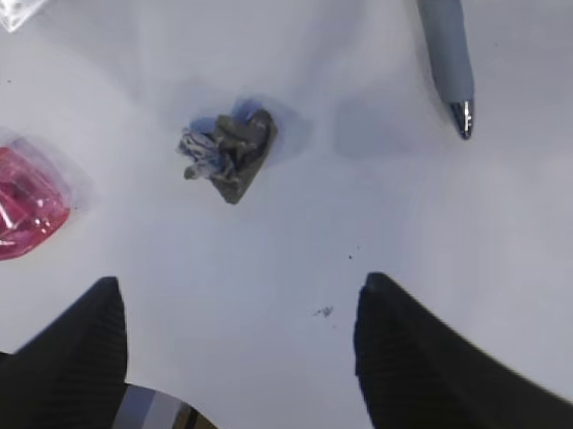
Query: Say whether the arm needs to shift left or right to align with the pink pencil sharpener.
Result: Left for the pink pencil sharpener.
Query: Along the approach vector, what's the offset from the TCP to the pink pencil sharpener? Answer in cm. Roughly is fine.
Result: 7 centimeters.
